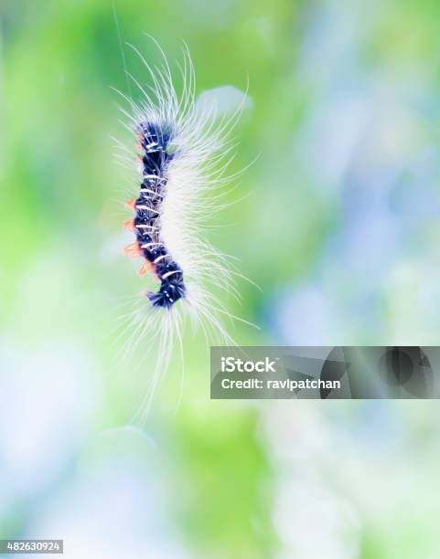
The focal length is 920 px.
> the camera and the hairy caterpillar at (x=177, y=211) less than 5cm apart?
no
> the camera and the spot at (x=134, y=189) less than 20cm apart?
yes
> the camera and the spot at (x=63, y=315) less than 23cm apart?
yes
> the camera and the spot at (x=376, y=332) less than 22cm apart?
yes
